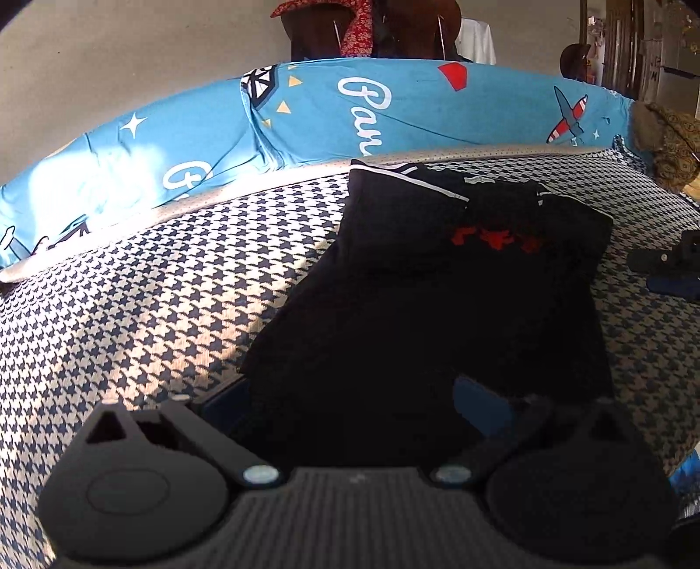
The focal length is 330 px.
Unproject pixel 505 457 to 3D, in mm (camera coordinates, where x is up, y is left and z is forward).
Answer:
(-36, -35, 64)

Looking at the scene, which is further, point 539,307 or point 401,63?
point 401,63

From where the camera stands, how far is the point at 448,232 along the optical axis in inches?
13.01

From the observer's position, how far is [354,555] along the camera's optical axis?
3.9 cm

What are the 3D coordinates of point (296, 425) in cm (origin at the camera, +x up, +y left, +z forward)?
(-7.9, 3.9, 19.7)

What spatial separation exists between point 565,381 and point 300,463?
0.20 m

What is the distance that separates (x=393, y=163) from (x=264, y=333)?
0.34m

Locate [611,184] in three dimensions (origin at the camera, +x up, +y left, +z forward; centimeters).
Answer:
(21.9, -47.2, 43.8)

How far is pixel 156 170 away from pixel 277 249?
265 millimetres

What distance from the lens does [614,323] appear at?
23.7cm

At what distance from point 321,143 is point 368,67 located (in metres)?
0.15

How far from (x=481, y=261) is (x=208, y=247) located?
0.30m

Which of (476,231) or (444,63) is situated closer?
(476,231)

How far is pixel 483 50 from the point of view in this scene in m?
1.18

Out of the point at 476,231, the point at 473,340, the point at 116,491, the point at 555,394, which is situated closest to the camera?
the point at 116,491

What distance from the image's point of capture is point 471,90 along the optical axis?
463 mm

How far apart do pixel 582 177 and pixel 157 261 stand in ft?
2.23

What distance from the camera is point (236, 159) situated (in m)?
0.42

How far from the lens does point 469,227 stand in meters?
0.34

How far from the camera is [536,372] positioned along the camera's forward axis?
0.21 meters

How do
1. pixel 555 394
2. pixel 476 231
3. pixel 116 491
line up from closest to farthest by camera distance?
pixel 116 491 < pixel 555 394 < pixel 476 231

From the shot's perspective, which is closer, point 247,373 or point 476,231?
point 247,373

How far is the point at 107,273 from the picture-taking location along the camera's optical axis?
1.084 feet
